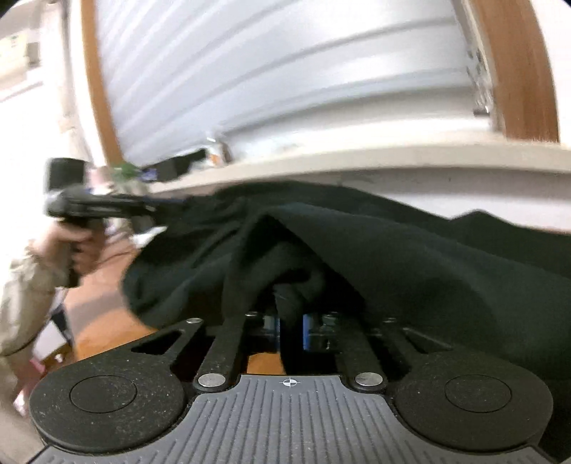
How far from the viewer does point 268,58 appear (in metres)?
0.388

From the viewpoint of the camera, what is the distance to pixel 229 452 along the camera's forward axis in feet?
0.120

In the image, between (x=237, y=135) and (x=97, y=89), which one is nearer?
(x=237, y=135)

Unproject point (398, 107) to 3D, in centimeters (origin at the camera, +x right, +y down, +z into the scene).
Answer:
(15.2, -19.5, 33.0)

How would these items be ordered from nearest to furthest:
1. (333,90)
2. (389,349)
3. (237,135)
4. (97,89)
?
(389,349)
(333,90)
(237,135)
(97,89)

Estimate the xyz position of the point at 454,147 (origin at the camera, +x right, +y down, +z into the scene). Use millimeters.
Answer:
(181, -107, 248)

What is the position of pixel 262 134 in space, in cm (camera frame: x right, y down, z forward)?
(-5.9, -20.6, 47.6)

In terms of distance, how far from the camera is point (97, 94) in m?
0.822

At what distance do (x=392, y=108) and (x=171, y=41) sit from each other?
23.00 inches

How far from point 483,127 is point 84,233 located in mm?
515

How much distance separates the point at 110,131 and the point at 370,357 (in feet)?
4.322

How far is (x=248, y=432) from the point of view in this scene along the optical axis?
4.2 cm

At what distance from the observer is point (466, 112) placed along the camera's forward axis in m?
0.273

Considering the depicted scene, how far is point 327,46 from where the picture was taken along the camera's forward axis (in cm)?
32.7

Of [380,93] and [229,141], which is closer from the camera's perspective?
[380,93]

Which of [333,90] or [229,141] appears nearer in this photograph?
[333,90]

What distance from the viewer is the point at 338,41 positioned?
1.032ft

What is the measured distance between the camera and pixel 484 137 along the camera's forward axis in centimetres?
24.2

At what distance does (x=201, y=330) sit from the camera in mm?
81

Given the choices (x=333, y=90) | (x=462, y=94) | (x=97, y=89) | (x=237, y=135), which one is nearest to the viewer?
(x=462, y=94)

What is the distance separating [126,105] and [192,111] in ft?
1.591

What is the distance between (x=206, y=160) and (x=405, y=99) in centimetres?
45.3

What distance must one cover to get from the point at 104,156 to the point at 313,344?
1.283 meters
